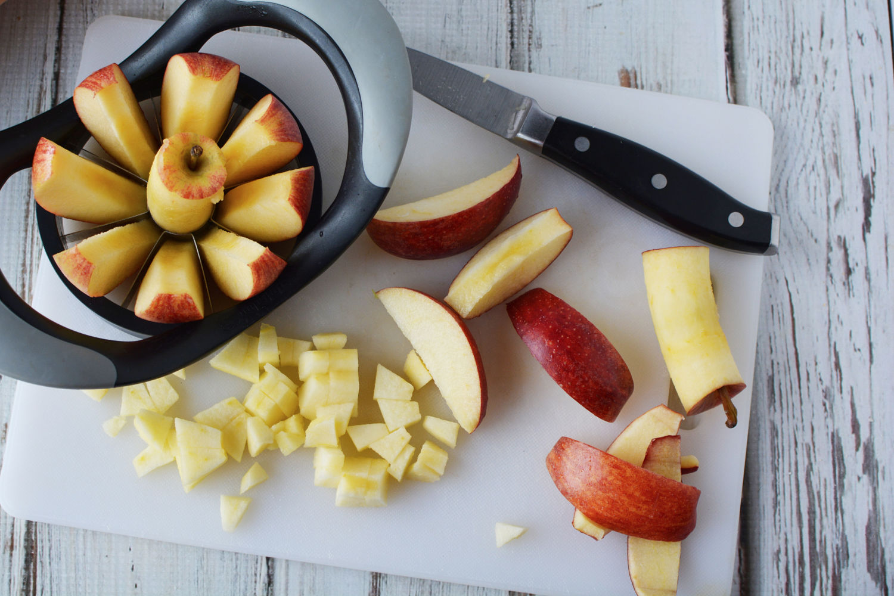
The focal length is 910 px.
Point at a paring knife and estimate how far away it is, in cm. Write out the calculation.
Pixel: (600, 158)
Edges: (409, 62), (777, 247)
Size in the image = √((777 − 409)² + (247 − 62)²) = 412 px
Actual size ≈ 18.6 cm
Distance = focal length × actual size ÷ size in the image = 910 × 18.6 ÷ 412 = 41.1 cm
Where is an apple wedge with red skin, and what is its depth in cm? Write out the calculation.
Pixel: (447, 218)
Edges: (377, 245), (520, 184)
Size in the image = √((520 − 377)² + (245 − 184)²) = 155 px
Actual size ≈ 6.8 cm
Distance = focal length × actual size ÷ size in the image = 910 × 6.8 ÷ 155 = 39.9 cm
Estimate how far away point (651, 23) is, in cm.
44.9
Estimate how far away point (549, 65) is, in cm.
44.4
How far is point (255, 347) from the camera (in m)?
0.408
